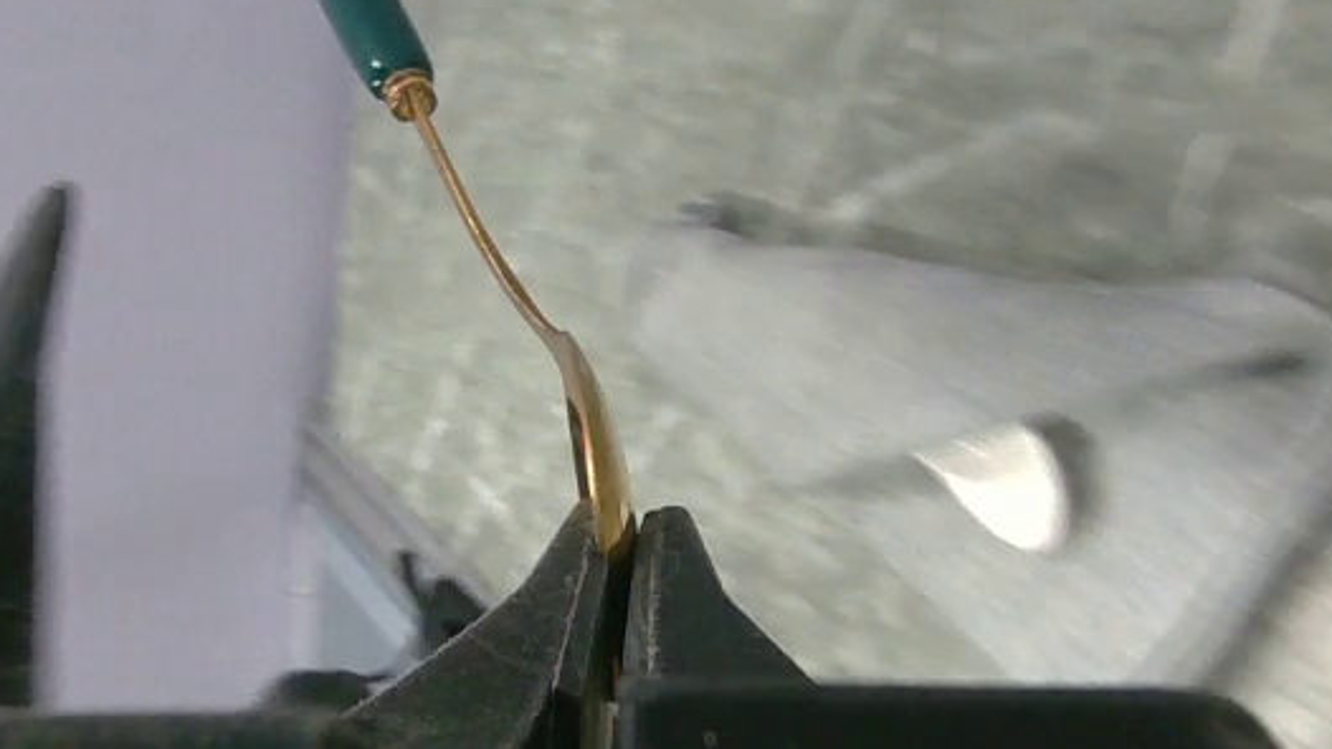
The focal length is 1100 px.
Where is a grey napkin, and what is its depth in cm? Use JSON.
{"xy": [859, 355], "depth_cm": 34.1}
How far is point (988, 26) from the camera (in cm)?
33.1
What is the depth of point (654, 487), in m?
0.477
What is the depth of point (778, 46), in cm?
39.6
